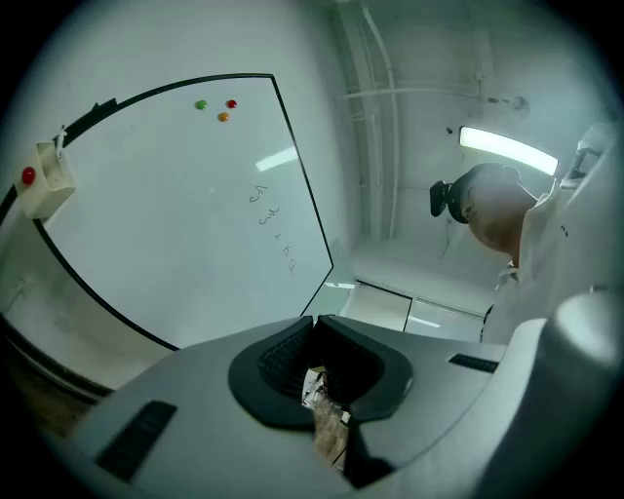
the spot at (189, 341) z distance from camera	1.2 feet.
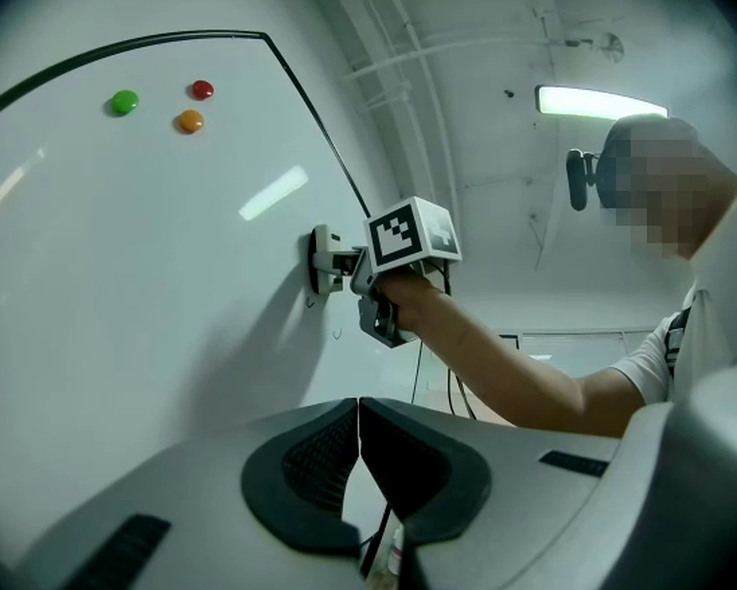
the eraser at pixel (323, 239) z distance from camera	1.0 feet.
